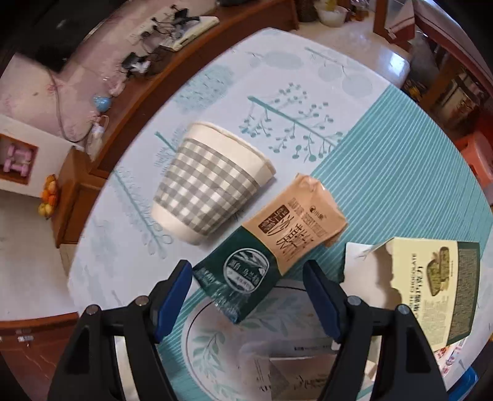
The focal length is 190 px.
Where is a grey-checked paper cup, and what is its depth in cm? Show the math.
Pixel: (209, 182)
Opposite edges: (181, 240), (239, 137)
Size in the image = √((239 - 181)² + (240 - 137)²) = 118 px
Real size ≈ 8.7 cm
Distance = focal length × real size / size in the image = 190 × 8.7 / 118 = 14.0 cm
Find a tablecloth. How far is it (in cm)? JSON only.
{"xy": [385, 154], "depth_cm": 13.4}
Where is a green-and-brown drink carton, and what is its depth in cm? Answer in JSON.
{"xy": [271, 247], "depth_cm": 12.0}
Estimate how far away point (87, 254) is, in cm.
23.6
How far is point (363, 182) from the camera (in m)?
0.14
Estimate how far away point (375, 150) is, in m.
0.14
